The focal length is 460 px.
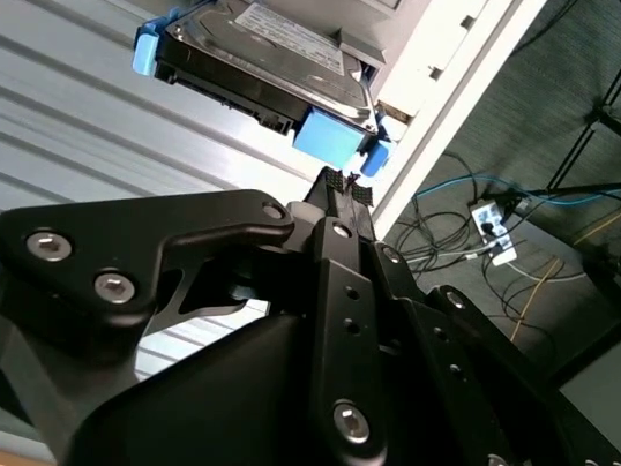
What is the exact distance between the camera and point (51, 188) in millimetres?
401

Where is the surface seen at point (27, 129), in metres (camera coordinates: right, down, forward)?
(-0.232, -0.084, 0.371)

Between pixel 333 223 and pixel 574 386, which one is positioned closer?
pixel 333 223

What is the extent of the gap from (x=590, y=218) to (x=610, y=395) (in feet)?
2.203

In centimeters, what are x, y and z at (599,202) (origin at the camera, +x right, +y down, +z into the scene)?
(83.8, -8.9, 130.6)

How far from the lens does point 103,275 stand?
7.1cm

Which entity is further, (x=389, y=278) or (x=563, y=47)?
(x=563, y=47)

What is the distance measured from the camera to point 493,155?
1251 mm

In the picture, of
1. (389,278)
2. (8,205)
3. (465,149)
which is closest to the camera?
(389,278)

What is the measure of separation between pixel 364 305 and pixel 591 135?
53.30 inches

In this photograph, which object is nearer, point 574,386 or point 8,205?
point 8,205

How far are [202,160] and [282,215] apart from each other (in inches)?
11.32

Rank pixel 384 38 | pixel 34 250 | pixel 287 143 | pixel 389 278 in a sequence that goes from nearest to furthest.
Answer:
pixel 34 250 → pixel 389 278 → pixel 384 38 → pixel 287 143

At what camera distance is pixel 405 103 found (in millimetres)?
351

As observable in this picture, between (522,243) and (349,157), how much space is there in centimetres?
136.0

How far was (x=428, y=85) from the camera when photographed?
0.344m

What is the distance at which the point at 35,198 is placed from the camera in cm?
40.8

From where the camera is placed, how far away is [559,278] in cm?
146.7

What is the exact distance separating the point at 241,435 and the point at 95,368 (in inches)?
0.98

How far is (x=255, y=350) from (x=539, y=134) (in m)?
1.325

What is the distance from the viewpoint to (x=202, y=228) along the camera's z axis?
0.094 meters

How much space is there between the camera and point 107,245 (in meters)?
0.077

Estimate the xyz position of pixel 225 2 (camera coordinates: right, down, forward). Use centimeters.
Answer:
(-4.8, -13.0, 25.6)
